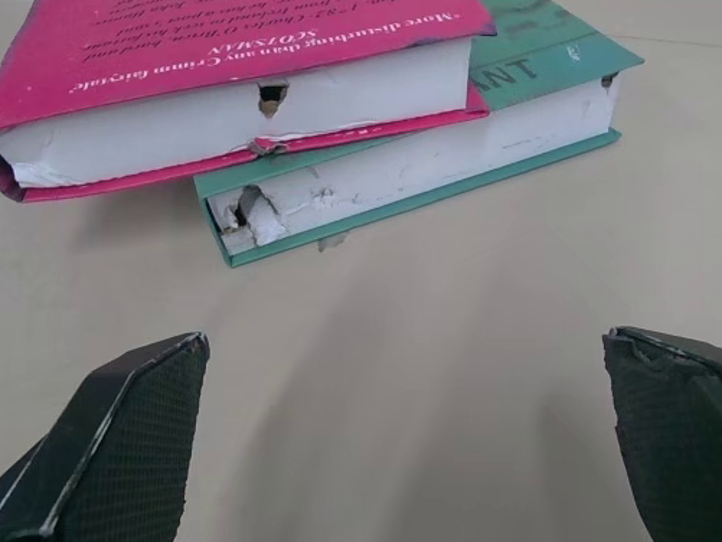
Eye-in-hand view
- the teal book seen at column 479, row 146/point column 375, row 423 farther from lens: the teal book seen at column 479, row 146
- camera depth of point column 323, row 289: 17.3 centimeters
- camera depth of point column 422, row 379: 14.5 centimeters
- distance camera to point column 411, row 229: 18.8 centimeters
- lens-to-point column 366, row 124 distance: 17.7 centimeters
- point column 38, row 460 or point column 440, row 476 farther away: point column 440, row 476
